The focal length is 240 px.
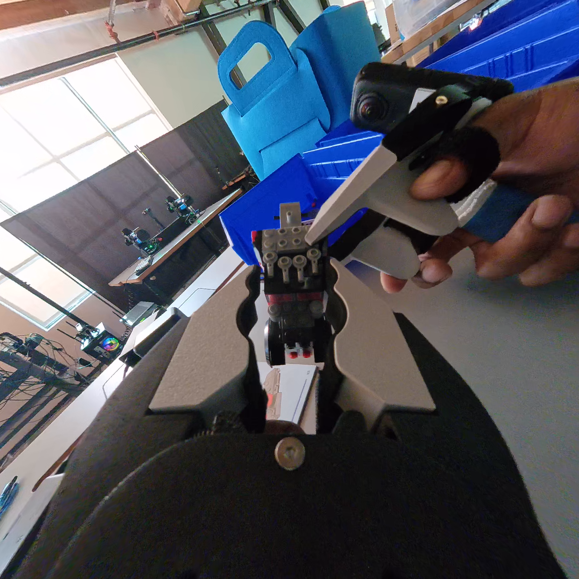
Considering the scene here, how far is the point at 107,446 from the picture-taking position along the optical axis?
55mm

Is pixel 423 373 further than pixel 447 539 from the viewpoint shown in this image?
Yes

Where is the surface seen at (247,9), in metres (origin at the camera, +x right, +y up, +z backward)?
(-0.771, 5.098, -4.418)

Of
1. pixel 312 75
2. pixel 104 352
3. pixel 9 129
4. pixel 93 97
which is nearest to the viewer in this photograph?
pixel 312 75

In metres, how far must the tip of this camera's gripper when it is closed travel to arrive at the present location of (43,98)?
4.564

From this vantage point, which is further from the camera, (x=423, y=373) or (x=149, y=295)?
(x=149, y=295)

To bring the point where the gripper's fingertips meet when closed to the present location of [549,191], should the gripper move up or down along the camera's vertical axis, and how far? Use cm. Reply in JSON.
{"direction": "up", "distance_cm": 4.0}

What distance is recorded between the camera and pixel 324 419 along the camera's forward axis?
6.86 inches

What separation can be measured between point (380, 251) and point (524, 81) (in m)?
0.359

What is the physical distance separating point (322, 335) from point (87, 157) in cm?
435.4

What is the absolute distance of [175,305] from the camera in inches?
22.34

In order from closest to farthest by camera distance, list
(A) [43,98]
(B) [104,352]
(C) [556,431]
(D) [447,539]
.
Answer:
(D) [447,539] < (C) [556,431] < (B) [104,352] < (A) [43,98]

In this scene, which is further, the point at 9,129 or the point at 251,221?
the point at 9,129

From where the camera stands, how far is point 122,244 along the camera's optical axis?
311.5 cm

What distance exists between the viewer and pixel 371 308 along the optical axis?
9.6cm

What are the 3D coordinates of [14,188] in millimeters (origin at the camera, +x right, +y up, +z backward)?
(-3075, 1124, -2715)

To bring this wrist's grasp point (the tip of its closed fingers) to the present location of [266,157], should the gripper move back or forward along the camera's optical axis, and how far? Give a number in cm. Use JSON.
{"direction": "forward", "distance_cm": 47.6}

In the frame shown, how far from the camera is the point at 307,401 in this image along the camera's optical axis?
7.87 inches

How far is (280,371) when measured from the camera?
9.35 inches

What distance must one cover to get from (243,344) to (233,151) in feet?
16.156

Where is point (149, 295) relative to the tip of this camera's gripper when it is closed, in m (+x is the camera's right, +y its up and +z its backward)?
(-1.388, -0.071, -2.254)

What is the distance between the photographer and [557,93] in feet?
0.390

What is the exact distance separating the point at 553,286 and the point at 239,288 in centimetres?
20.6

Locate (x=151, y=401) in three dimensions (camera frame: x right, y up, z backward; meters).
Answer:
(-0.036, -0.029, -0.064)

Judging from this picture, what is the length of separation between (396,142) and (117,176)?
4054 mm

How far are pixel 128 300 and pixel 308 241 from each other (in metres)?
3.580

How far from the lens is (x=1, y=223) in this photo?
2397 mm
